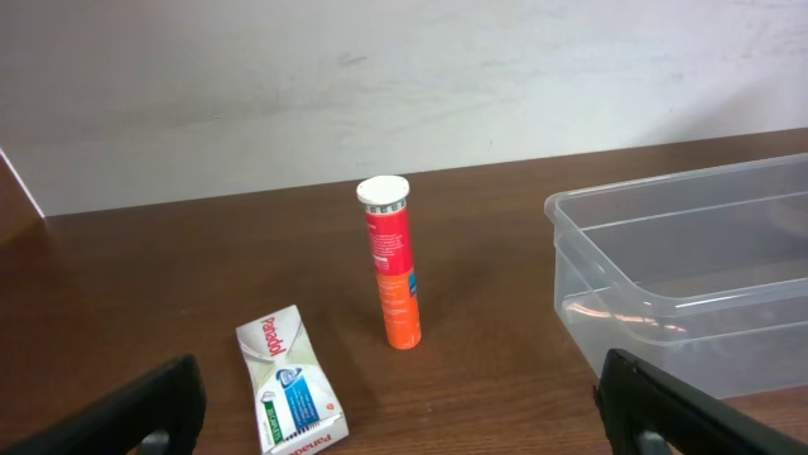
How should I move — left/right, up/down — so the gripper aims at the box near (298,410)? Reply in plain English.

Needs 6.5 cm left and 13.7 cm down to point at the box near (298,410).

Which direction, left or right, aligns the end effector with the white cap? Answer in a sentence.

The answer is left.

Along the gripper's pointing direction, would the box near (298,410) lie beyond a 4 cm advance? True or false?

True.

